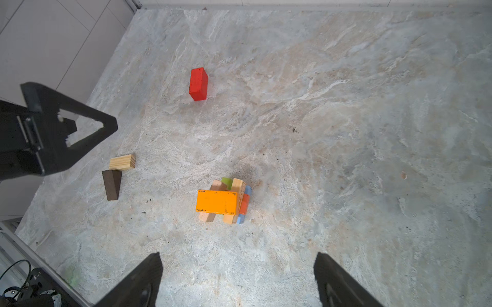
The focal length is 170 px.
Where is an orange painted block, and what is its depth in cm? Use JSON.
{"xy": [214, 201], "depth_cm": 23.5}
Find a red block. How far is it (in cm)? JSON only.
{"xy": [198, 80], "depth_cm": 37.9}
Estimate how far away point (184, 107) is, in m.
0.410
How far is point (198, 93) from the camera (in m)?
0.379
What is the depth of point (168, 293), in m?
0.308
